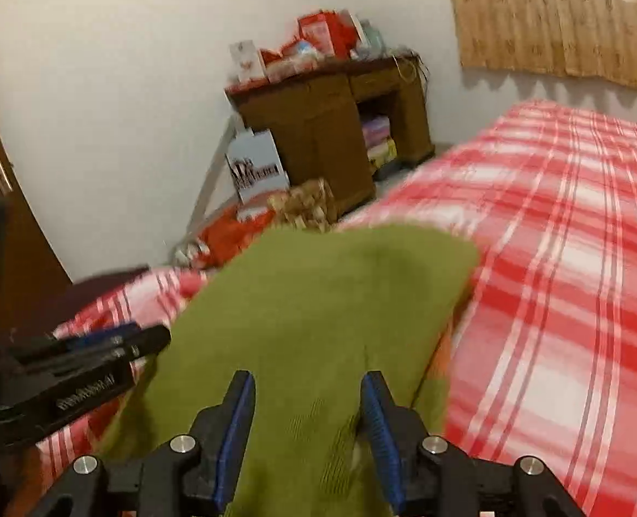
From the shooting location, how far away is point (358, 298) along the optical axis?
0.192 m

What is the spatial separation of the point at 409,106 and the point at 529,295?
6.566 ft

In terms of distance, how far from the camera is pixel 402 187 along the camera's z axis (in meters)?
0.477

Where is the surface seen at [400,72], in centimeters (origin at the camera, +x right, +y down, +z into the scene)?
(49.8, -113.4, 177.0)

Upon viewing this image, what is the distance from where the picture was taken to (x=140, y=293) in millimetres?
328

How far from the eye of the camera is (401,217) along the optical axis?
36.5 centimetres

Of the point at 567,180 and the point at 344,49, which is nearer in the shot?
the point at 567,180

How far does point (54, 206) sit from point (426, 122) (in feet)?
7.233

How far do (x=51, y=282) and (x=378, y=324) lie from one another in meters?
1.447

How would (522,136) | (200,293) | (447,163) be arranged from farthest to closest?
1. (522,136)
2. (447,163)
3. (200,293)

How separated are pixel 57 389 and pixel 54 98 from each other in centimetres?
156.0

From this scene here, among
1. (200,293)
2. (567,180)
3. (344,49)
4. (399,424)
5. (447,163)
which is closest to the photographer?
(399,424)

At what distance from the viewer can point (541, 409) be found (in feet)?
0.488

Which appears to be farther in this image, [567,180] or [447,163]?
[447,163]

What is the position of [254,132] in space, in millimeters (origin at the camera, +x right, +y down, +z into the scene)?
(-338, -686, 1697)

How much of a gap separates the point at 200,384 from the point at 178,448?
0.111 meters

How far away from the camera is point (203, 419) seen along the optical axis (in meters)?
0.086

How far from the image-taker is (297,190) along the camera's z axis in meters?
1.559

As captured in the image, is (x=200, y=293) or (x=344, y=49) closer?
(x=200, y=293)

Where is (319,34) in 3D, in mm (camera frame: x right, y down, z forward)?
(22, -1389, 1730)

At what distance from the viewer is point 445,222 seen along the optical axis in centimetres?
32.6

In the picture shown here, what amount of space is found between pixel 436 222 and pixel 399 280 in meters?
0.165

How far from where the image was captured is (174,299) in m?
0.306
